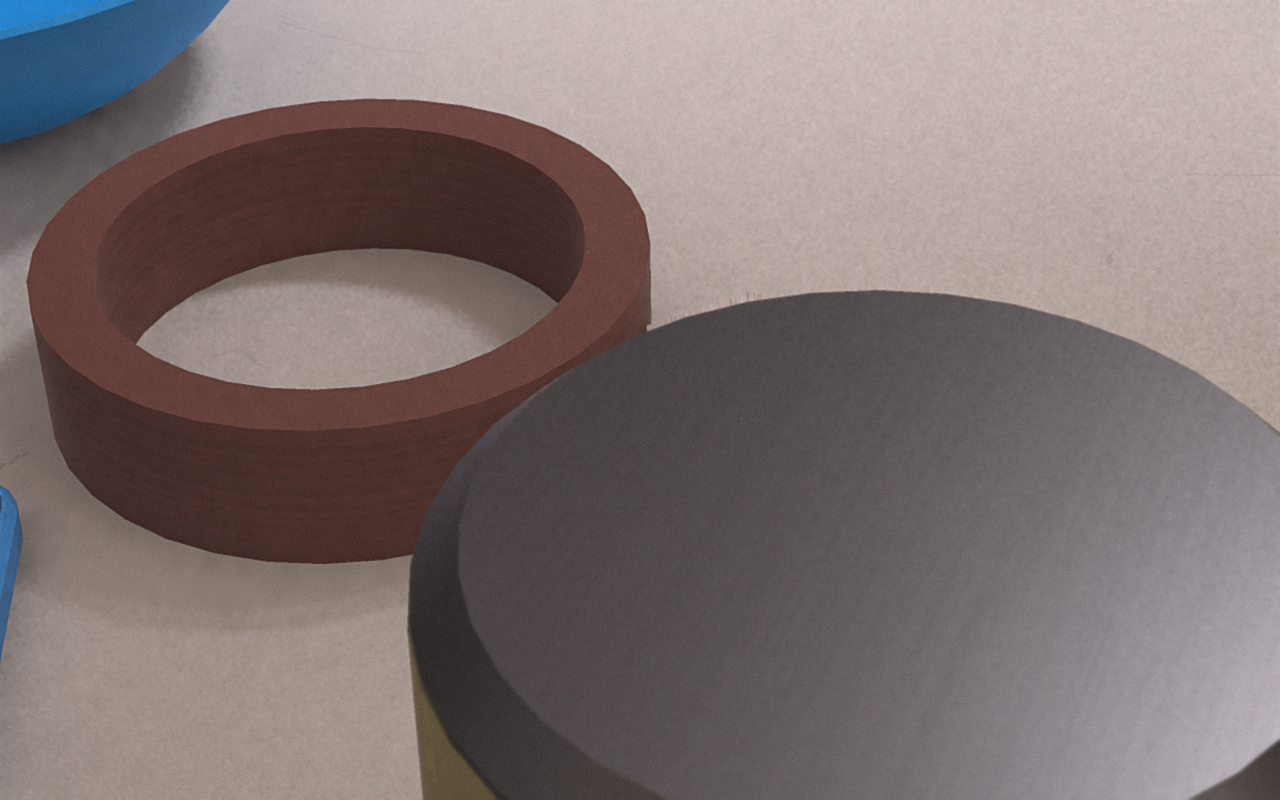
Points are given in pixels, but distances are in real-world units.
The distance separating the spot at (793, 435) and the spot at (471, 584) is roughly 30 millimeters.
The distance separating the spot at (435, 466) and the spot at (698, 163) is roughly 119 millimeters.
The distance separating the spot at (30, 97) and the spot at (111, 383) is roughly 91 millimeters.
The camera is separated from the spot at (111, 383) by 350 millimeters.
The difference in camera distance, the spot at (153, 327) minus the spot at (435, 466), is 57 millimeters.
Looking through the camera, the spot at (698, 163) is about 446 millimeters away.
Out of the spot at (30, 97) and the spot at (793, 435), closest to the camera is the spot at (793, 435).
